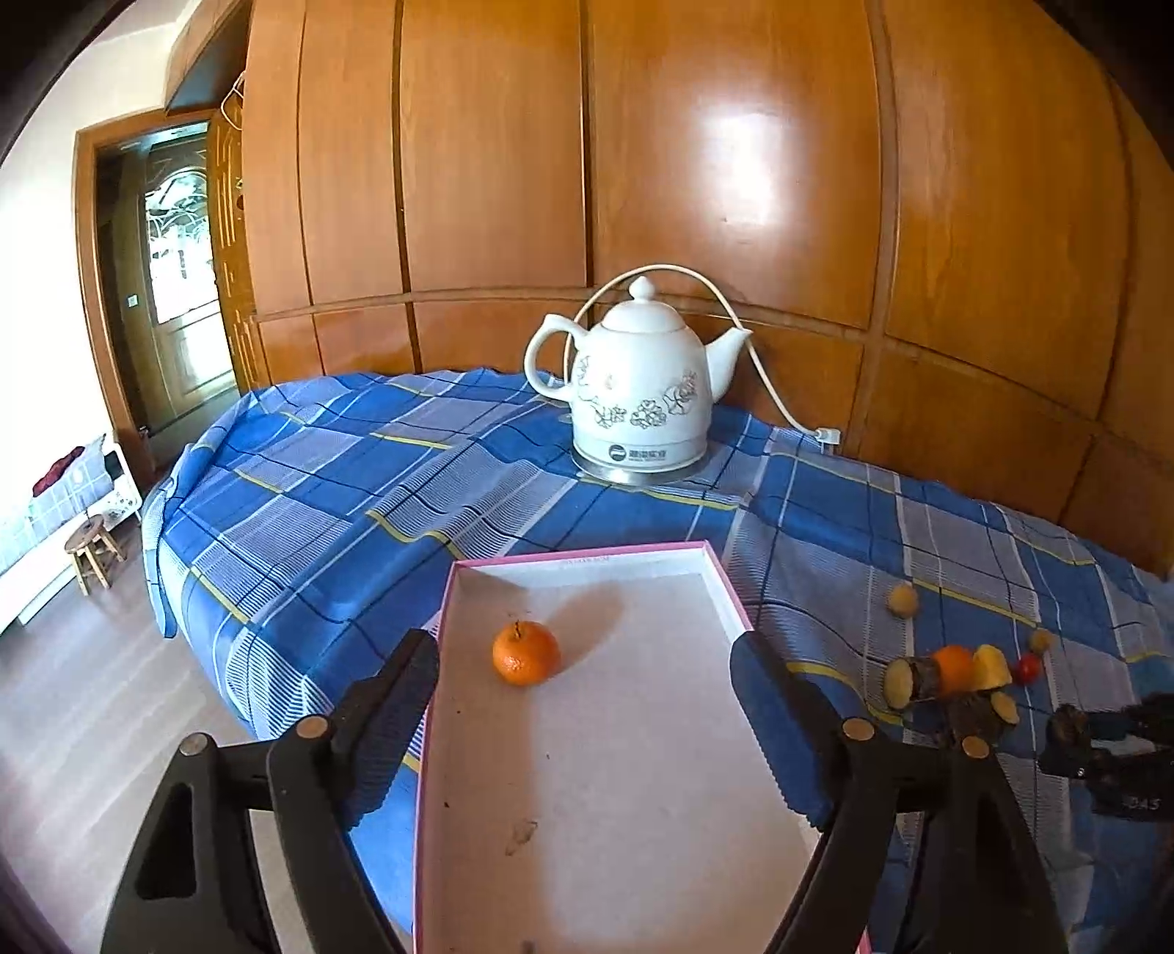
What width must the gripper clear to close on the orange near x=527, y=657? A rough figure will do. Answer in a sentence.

From the image, the width of the orange near x=527, y=657 is estimated at 4cm.

